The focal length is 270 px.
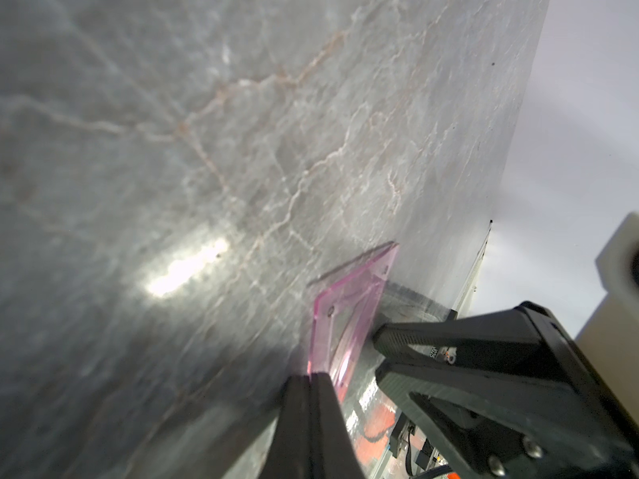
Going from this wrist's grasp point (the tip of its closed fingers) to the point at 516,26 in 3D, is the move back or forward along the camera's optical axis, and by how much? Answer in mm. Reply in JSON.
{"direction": "forward", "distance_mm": 119}

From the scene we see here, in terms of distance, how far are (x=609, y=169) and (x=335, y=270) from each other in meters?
0.477

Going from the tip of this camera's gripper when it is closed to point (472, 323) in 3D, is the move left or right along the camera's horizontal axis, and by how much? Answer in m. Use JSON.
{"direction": "right", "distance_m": 0.079}

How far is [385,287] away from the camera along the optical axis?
144 millimetres

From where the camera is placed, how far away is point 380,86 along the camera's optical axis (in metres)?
0.087

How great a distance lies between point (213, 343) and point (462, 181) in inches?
8.52

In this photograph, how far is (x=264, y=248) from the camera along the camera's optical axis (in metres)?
0.066

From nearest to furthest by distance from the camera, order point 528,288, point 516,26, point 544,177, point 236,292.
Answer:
point 236,292, point 516,26, point 544,177, point 528,288

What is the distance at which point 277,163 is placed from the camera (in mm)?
61

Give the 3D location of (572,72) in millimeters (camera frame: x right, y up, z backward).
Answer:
(304, 190, -344)

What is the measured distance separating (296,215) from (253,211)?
0.58 inches

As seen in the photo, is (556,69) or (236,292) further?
(556,69)

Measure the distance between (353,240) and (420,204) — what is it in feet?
0.227

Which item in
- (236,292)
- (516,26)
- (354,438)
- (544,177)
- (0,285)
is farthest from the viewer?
(544,177)

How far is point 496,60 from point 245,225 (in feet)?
0.741

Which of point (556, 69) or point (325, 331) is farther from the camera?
point (556, 69)

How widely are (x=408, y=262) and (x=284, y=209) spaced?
0.382 feet

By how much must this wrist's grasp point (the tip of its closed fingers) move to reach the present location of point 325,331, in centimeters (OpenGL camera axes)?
(0.9, 1.7, -0.7)

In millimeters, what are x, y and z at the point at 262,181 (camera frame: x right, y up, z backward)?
(-13, 12, -59)

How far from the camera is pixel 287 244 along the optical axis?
0.072 meters

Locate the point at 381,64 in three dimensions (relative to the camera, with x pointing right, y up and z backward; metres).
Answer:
(0.019, 0.051, -0.084)

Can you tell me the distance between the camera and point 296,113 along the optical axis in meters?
0.062

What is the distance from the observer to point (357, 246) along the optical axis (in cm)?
10.6

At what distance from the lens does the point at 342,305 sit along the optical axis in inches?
4.24

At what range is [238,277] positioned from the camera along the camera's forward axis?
2.42 inches

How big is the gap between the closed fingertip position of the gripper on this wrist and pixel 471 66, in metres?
0.176

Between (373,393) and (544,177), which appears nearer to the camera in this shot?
(373,393)
